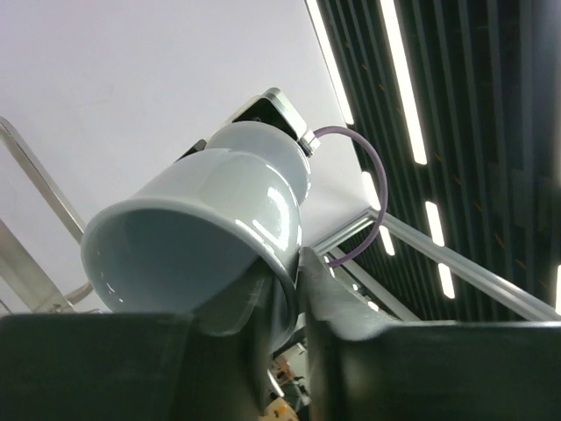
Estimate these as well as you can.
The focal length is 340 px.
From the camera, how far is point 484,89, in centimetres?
179.8 centimetres.
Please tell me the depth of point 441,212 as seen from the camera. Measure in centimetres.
271.8 centimetres.
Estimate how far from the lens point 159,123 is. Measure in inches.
27.7 inches.
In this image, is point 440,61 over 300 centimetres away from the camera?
No.
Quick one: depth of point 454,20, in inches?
69.0 inches.
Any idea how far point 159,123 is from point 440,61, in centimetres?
189.6 centimetres.
